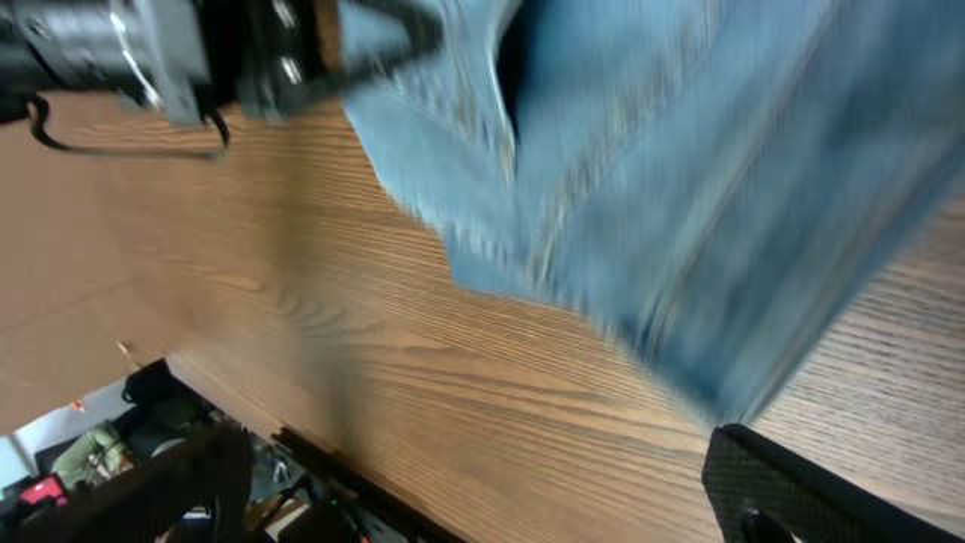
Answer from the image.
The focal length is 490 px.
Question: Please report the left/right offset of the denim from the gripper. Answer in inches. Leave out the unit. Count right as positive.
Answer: +3

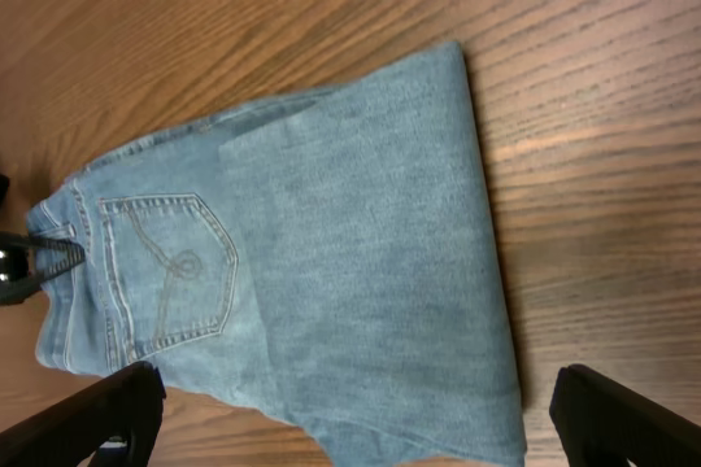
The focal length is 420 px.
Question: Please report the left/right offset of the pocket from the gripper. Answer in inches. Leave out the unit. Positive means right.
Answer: -6

